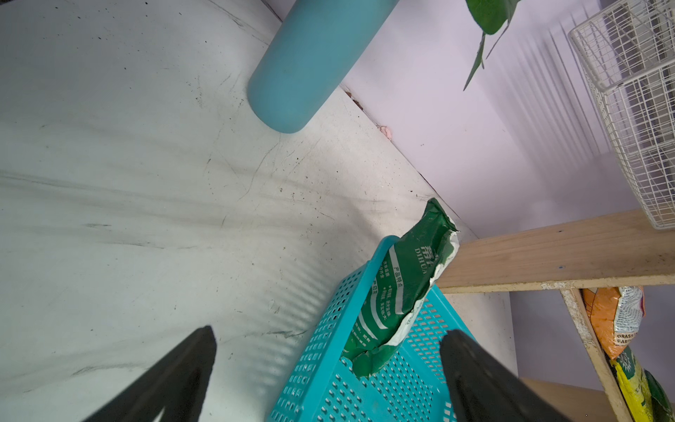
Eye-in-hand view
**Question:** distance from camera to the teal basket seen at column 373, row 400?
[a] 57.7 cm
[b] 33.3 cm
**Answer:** b

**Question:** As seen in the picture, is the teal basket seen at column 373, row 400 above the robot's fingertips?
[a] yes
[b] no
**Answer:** b

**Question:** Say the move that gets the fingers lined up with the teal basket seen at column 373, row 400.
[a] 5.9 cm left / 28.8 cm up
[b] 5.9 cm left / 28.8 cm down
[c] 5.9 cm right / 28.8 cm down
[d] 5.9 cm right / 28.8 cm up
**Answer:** c

